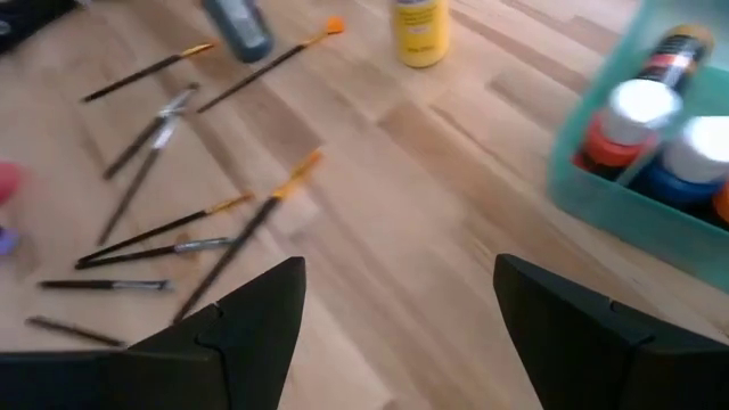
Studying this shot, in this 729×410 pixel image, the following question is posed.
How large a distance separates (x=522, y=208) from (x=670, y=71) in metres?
0.139

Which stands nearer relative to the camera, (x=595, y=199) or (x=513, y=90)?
(x=595, y=199)

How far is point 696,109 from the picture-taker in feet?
0.909

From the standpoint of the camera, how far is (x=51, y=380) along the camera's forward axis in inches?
1.38

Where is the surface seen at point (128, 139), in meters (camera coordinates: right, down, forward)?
(-0.257, -0.068, 0.385)

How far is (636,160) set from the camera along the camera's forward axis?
0.201 metres

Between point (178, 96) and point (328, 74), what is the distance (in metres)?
0.170

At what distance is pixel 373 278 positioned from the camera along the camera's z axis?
27.6 cm

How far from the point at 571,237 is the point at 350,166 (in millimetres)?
179

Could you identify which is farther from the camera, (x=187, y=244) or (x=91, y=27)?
(x=91, y=27)

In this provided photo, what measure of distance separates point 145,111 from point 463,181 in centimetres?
34.5

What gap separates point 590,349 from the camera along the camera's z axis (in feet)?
0.221

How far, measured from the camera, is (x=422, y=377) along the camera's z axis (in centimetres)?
24.4

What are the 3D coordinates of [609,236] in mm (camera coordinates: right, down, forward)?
(166, 22, 255)

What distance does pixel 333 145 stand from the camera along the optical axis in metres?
0.331

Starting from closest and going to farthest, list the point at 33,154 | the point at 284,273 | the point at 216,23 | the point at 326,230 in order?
1. the point at 284,273
2. the point at 326,230
3. the point at 216,23
4. the point at 33,154

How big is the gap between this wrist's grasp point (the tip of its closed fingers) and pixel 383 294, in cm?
16.8

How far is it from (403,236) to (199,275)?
172 mm

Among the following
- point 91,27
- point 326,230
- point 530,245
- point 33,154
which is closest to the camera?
point 530,245

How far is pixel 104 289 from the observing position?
317 mm

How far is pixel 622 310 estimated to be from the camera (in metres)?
0.070

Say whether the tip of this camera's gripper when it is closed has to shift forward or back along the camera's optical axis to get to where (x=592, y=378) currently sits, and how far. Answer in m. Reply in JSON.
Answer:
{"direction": "back", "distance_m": 0.042}

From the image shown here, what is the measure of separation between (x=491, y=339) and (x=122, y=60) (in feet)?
1.646

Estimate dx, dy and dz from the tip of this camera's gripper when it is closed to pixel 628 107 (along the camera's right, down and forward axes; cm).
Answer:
(11.7, -6.7, 7.3)

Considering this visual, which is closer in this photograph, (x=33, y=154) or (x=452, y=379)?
(x=452, y=379)

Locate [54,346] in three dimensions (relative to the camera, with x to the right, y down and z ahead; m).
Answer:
(-0.266, 0.119, 0.306)

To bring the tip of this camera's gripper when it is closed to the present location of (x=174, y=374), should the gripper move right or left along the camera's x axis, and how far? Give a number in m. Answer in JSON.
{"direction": "left", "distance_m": 0.036}
